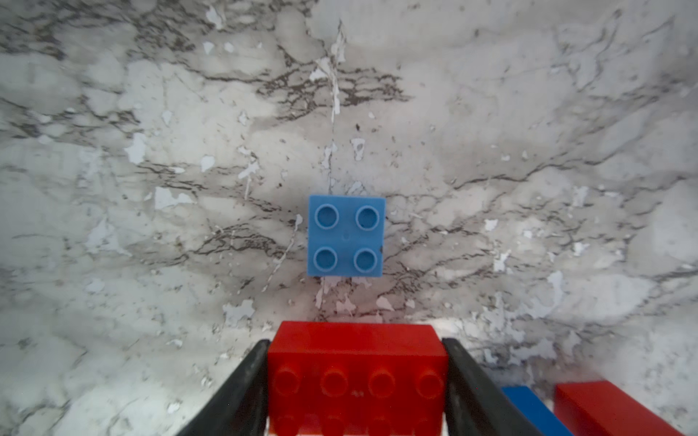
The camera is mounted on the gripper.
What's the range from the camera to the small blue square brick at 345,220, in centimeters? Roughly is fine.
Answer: 10 centimeters
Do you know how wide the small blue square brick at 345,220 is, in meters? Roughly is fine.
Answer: 0.03 meters
